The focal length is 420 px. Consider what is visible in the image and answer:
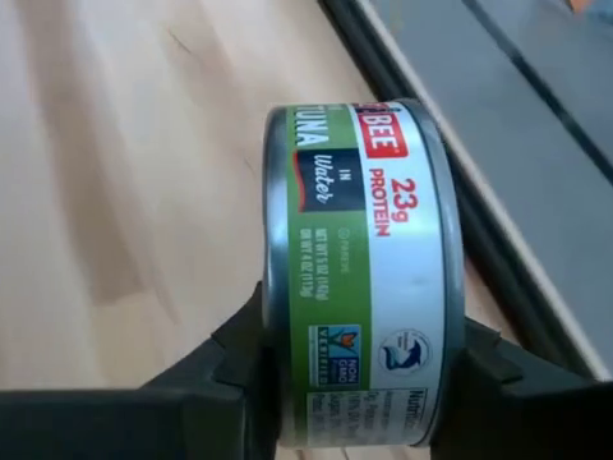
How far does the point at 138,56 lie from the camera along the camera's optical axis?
0.973 feet

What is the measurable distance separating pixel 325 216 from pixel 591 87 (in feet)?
6.811

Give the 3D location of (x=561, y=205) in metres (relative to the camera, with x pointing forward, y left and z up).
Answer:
(1.400, -0.861, 0.084)

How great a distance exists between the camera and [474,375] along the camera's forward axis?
65 mm

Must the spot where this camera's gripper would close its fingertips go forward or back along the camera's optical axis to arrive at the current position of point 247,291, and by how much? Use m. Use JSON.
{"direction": "forward", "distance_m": 0.127}

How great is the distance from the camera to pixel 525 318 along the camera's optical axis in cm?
25.1

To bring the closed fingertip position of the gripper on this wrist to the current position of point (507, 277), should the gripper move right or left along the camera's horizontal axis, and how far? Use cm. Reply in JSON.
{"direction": "right", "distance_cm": 11.5}

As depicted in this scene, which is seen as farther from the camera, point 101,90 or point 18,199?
point 101,90

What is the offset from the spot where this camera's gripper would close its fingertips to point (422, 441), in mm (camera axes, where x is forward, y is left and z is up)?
(-25, -14, -24)

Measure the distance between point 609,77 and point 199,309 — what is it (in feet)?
6.971

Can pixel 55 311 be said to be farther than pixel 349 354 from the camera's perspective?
Yes

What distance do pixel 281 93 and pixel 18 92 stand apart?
0.174 m

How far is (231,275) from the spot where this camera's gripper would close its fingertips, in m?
0.140

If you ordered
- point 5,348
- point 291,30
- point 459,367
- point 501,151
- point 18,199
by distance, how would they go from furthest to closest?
1. point 501,151
2. point 291,30
3. point 18,199
4. point 5,348
5. point 459,367

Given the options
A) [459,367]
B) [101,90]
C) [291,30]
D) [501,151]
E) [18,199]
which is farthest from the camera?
[501,151]

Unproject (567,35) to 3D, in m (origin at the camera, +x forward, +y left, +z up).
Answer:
(1.819, -1.146, 0.855)

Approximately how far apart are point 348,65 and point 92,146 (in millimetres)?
195

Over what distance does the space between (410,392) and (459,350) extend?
0.012 meters

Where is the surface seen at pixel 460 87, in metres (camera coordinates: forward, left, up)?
(1.575, -0.583, 0.540)

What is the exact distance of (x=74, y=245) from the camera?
23.1 centimetres

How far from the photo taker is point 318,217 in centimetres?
7.4

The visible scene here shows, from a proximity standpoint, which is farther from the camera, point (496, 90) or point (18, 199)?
point (496, 90)

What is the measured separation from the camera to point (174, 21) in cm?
31.8

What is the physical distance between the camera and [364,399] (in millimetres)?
75

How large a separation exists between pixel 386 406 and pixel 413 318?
1.9cm

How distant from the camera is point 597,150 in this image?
5.055 ft

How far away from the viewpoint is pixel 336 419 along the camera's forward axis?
0.257 feet
